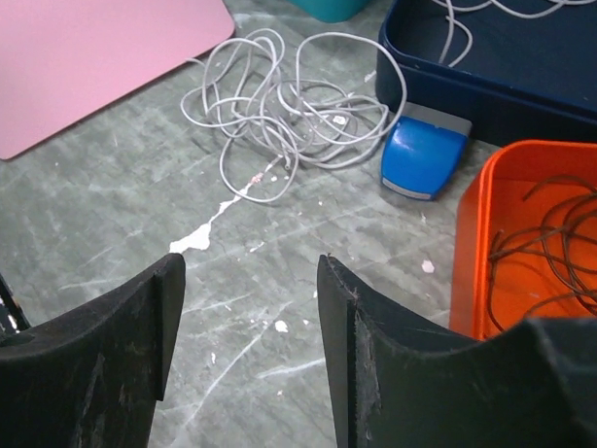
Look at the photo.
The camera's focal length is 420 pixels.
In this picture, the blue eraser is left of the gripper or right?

right

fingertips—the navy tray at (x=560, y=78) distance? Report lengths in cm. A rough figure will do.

25

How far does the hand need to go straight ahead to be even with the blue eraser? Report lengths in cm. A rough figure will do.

11

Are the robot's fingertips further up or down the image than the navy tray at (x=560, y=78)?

down

